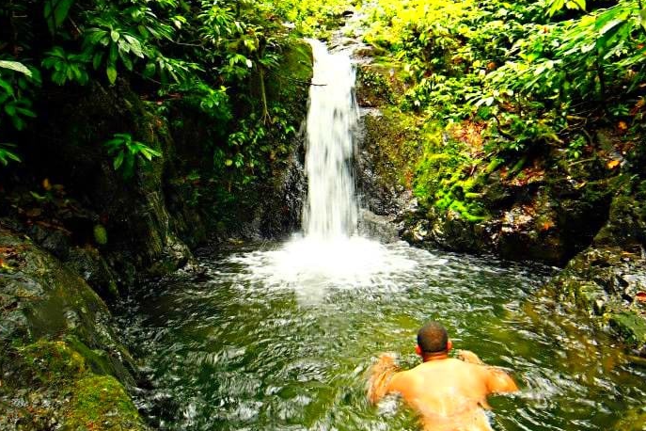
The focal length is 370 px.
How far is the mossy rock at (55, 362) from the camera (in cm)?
229.9
